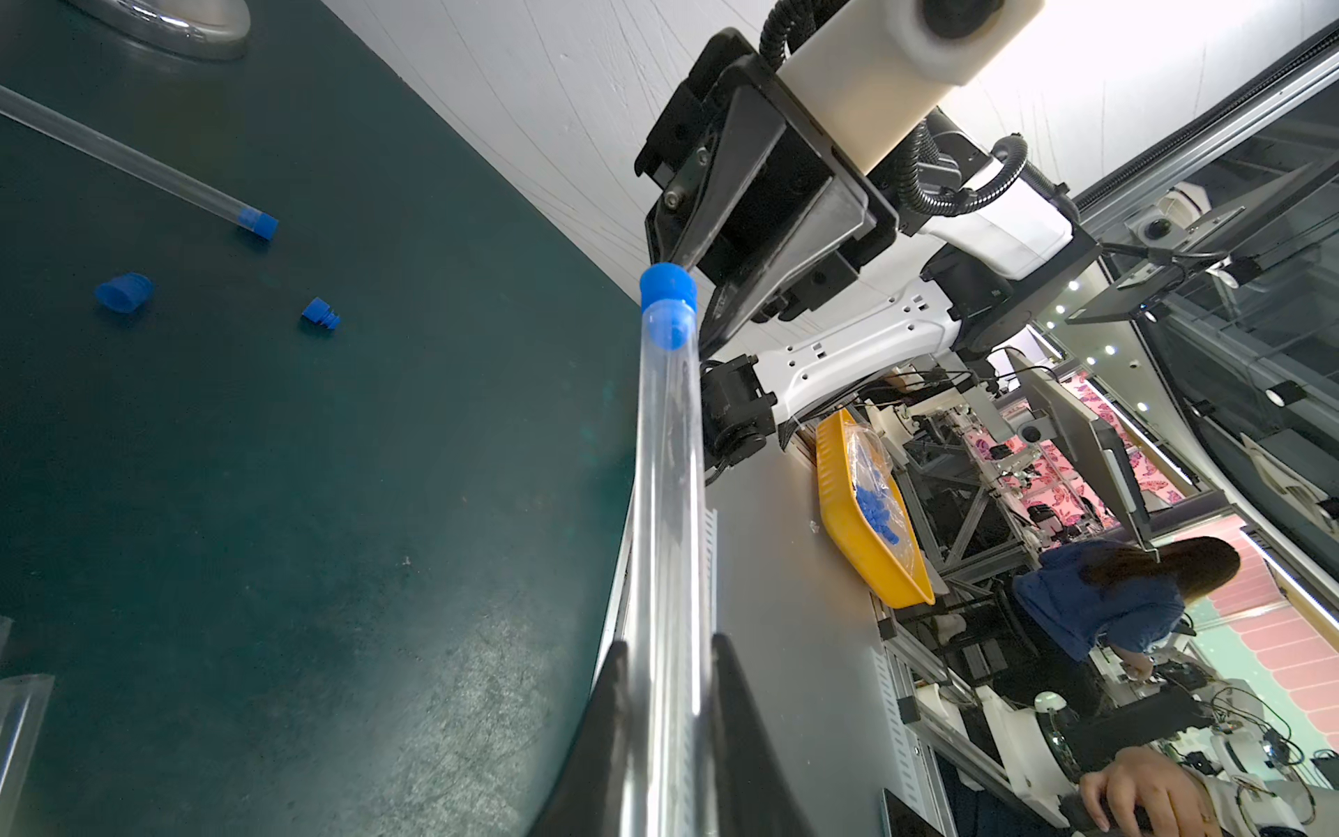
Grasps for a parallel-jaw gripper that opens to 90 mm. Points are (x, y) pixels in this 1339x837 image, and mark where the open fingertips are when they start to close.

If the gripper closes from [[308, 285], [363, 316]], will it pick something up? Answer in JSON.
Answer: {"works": false, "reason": "misses"}

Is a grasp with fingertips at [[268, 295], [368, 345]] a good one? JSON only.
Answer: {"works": true}

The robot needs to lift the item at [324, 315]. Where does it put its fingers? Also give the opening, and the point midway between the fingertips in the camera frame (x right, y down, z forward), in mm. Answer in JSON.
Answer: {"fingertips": [[320, 351], [321, 289]], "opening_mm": 56, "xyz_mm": [-250, -57, 344]}

